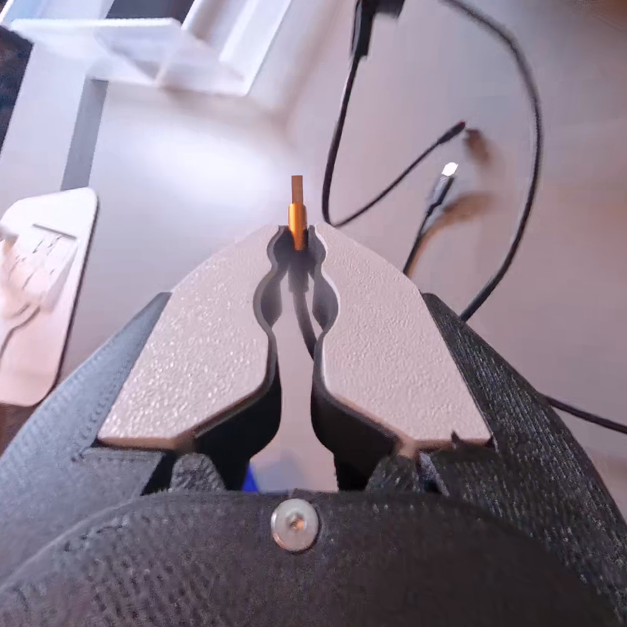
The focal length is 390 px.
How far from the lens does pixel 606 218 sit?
227 mm

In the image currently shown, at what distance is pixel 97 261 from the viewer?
383 mm

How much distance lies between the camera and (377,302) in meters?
0.094

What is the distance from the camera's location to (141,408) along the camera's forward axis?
70mm

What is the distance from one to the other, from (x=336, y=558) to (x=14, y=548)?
0.041 meters

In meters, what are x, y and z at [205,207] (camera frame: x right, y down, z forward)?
(-0.100, -0.099, 0.342)

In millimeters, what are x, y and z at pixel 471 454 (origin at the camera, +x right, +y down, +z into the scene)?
(25, 21, 67)

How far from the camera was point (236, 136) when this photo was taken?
0.343 meters

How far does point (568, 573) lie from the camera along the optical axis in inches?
2.10

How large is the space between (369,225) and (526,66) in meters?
0.153

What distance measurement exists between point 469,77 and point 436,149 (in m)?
0.060

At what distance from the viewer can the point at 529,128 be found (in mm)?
249

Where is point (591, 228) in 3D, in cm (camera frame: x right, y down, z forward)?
(16.1, -5.2, 22.9)

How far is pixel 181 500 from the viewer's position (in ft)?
0.183

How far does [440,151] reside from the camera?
270 mm
